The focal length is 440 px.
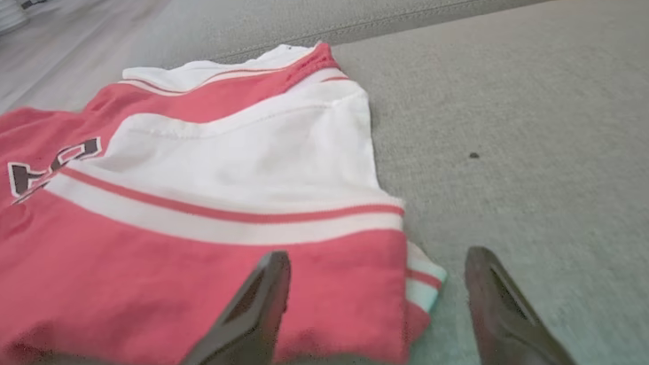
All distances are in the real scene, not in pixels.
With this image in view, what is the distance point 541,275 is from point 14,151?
0.30 metres

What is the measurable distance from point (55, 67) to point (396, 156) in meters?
2.19

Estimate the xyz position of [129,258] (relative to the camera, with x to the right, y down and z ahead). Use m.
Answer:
(-0.070, 0.028, 0.164)

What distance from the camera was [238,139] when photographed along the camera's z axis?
225 mm

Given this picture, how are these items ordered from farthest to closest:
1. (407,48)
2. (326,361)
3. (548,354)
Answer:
(407,48) > (326,361) > (548,354)

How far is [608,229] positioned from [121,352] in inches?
6.60

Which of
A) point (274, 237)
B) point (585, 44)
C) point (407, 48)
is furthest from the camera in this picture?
point (407, 48)

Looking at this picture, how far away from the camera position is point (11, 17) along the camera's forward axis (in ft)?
9.71

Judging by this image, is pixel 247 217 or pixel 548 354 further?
pixel 247 217

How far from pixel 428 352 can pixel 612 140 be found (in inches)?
4.92

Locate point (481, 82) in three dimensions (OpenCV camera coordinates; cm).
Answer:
(8.6, -5.5, 23.9)

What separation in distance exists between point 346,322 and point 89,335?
0.08 m

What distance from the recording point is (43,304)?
0.15m

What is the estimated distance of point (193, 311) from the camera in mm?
146

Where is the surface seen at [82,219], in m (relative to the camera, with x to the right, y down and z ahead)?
(-0.097, 0.015, 0.185)

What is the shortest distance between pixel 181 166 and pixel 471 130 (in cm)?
13.6

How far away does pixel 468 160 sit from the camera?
18.7cm

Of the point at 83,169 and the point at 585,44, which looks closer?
the point at 83,169

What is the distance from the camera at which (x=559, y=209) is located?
153 mm

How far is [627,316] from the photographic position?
117 mm

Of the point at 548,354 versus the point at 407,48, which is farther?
the point at 407,48

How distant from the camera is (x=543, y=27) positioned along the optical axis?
0.29 m

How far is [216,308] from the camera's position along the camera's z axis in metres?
0.14
